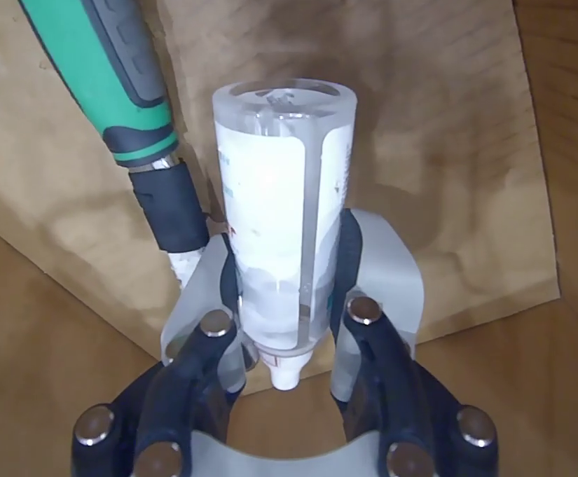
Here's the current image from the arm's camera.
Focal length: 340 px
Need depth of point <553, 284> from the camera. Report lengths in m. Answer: 0.17 m
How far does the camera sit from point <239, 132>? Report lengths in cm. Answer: 8 cm
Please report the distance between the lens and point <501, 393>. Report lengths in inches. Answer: 6 in
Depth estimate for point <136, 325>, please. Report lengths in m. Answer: 0.19 m
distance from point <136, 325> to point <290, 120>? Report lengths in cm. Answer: 16 cm
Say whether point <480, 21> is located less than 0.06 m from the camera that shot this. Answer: no
